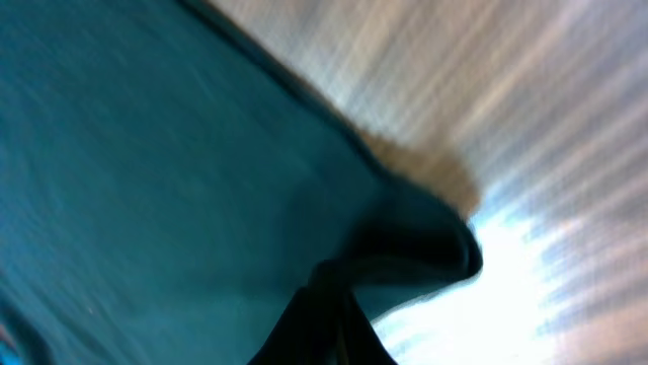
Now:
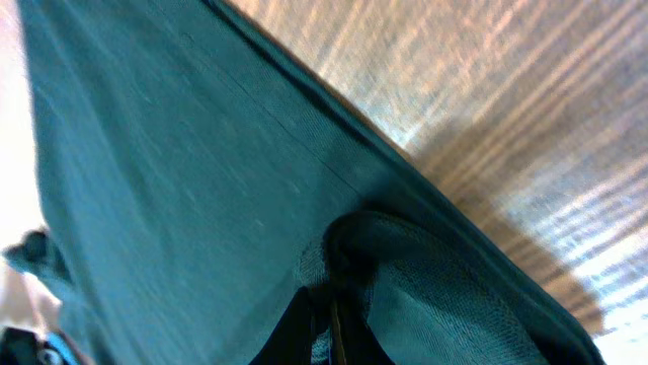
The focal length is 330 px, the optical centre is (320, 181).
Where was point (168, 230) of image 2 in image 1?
[31, 148]
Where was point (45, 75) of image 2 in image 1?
out of view
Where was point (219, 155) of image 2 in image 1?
[50, 41]
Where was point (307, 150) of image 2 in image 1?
[123, 15]
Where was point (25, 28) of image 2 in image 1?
out of view
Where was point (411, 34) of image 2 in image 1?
out of view
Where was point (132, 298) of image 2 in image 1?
[22, 242]
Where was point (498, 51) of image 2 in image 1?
out of view
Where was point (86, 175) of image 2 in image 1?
out of view
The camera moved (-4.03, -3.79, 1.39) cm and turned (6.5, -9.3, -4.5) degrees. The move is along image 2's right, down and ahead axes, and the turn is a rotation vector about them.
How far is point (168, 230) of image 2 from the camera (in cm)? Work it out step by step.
In image 1: (31, 148)
Lens distortion: small
Without the rotation = (31, 148) rotated by (-6.5, 9.3, 4.5) degrees = (118, 169)
Disparity in y = 169 - 230 = -61 px
Pixels from centre = 169 - 181 = -12 px
Depth = (focal length · move down - pixels from centre · move ahead) / disparity = (330 · (-3.79) - (-12) · 1.39) / (-61) = (-1250.7 - (-16.68)) / (-61) = -1234.02 / (-61) = 20.2 cm
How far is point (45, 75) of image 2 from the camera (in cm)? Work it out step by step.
In image 1: out of view, so can't triangulate
Depth ≈ 21.9 cm
